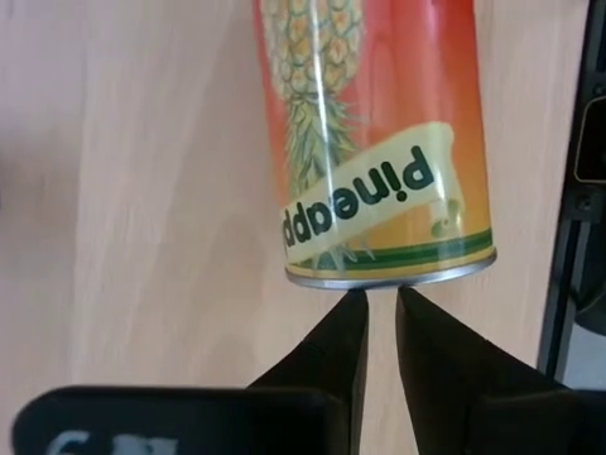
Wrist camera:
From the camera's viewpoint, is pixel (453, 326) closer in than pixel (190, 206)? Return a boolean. true
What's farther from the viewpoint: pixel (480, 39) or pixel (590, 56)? pixel (590, 56)
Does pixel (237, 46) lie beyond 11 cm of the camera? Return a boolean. true
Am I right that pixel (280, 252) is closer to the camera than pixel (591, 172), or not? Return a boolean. true
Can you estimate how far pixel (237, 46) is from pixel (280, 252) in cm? 8.0
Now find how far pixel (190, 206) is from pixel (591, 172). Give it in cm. 19.0
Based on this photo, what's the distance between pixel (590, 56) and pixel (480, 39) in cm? 9.8
